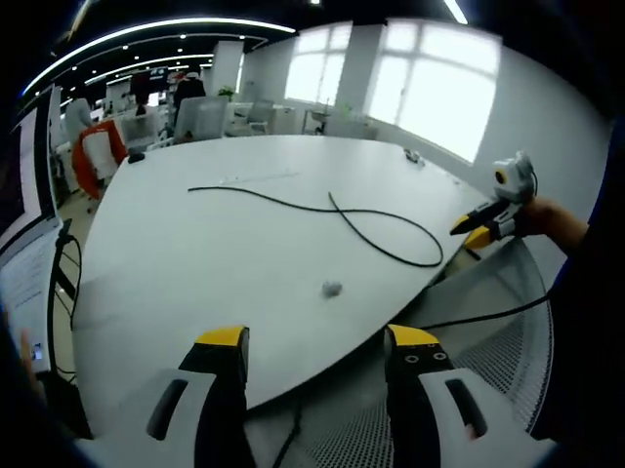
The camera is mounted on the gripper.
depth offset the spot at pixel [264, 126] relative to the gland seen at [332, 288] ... 2179 millimetres
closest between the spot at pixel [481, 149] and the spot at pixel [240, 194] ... The spot at pixel [240, 194]
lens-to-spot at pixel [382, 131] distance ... 2391 millimetres
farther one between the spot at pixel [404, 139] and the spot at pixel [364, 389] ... The spot at pixel [404, 139]
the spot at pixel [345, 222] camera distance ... 543 millimetres
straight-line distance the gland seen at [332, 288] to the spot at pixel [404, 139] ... 2475 millimetres
